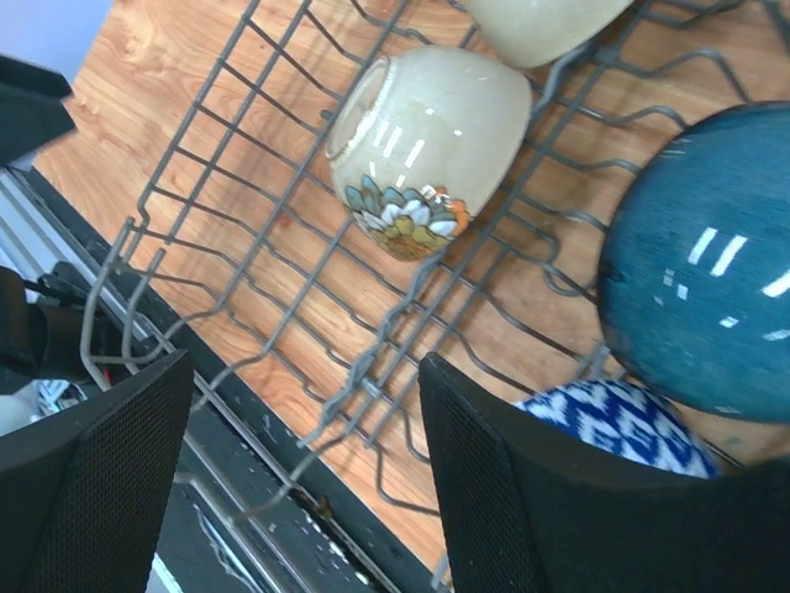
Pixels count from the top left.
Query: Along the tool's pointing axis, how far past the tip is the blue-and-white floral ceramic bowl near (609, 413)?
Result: 0.6 in
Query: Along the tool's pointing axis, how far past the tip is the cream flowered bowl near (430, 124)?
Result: 5.0 in
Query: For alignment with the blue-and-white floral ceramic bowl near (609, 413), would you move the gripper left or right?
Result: right
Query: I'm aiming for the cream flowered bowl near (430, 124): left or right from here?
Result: right
